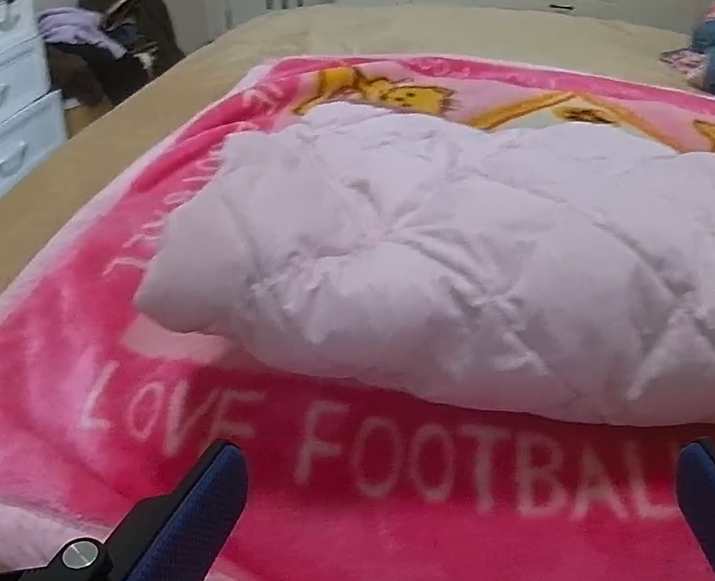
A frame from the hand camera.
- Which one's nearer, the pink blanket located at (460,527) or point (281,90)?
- The pink blanket located at (460,527)
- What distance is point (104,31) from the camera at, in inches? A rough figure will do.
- 73in
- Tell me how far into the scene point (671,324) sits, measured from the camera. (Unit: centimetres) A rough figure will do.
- 22cm
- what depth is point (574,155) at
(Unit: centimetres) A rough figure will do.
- 31cm
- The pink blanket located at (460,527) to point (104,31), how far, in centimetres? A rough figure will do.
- 231cm
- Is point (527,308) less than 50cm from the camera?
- Yes
